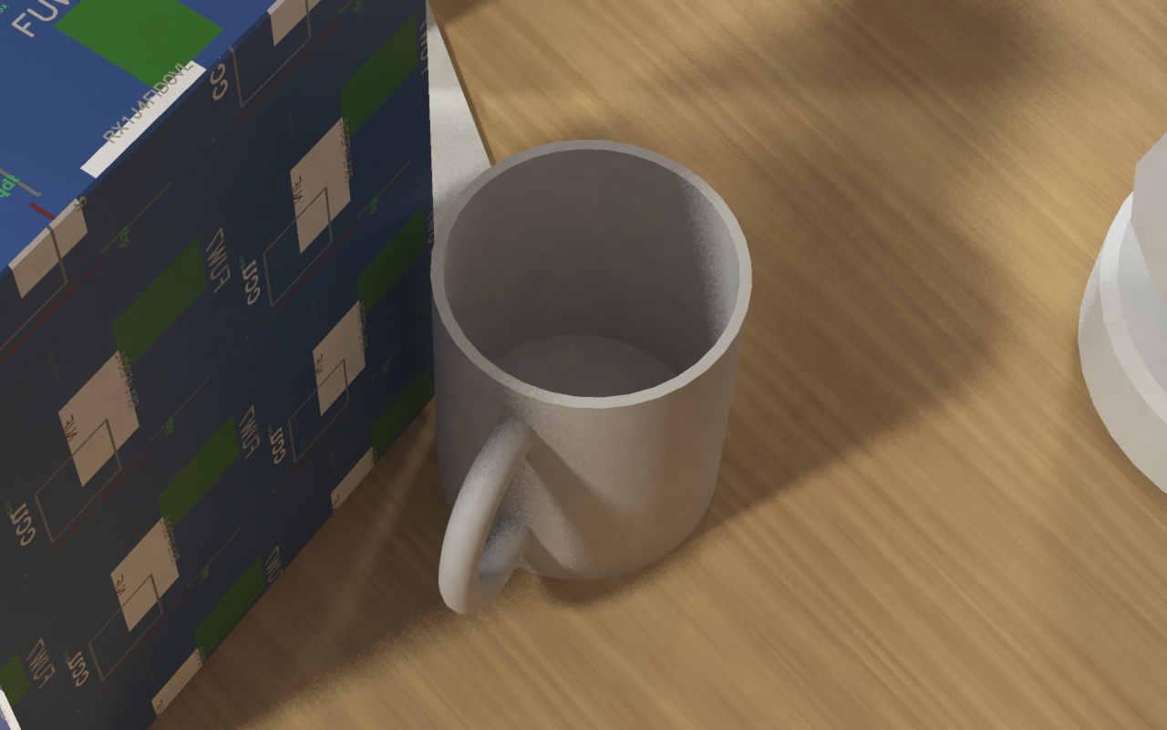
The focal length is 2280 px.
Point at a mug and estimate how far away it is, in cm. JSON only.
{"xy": [581, 318], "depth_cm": 64.4}
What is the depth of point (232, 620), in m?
0.60
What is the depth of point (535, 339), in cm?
65.0
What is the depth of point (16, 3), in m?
0.44
